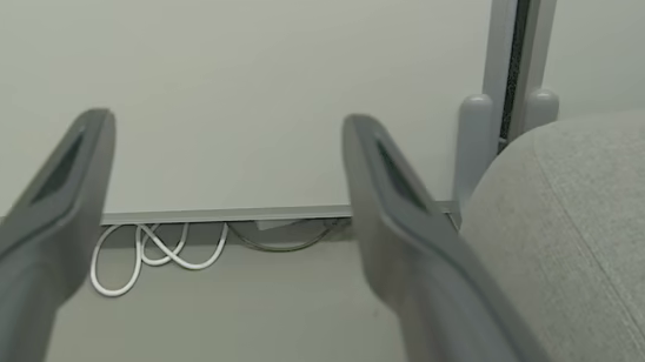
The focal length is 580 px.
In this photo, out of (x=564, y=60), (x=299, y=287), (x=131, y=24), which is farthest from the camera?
(x=299, y=287)

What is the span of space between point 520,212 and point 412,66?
1.057 ft

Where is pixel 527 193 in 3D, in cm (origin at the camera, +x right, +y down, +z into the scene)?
(14.3, 0.7, 43.6)

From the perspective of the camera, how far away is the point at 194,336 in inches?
28.79

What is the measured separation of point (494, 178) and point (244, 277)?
1.424ft

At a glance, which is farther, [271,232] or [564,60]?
[271,232]

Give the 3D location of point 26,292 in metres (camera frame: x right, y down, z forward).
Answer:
(-0.036, 0.014, 0.069)

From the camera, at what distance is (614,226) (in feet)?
1.21

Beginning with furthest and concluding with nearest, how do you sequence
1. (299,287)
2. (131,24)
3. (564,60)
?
1. (299,287)
2. (564,60)
3. (131,24)

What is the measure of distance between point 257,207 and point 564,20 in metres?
0.45

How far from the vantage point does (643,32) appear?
712 mm

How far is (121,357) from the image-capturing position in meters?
0.70

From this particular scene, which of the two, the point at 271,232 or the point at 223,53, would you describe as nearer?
the point at 223,53

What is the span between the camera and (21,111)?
2.280 ft

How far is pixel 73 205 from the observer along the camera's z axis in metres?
0.08

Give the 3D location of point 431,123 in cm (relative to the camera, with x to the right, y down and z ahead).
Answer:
(13.6, -7.4, 75.8)

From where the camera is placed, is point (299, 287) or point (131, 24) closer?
point (131, 24)

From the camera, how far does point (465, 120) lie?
756mm

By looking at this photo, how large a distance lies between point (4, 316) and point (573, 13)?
739 mm

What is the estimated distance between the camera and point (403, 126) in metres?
0.75

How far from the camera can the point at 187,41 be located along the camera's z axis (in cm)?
66.4

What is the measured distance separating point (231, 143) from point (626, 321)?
1.702 ft

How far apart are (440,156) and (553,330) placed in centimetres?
44.4
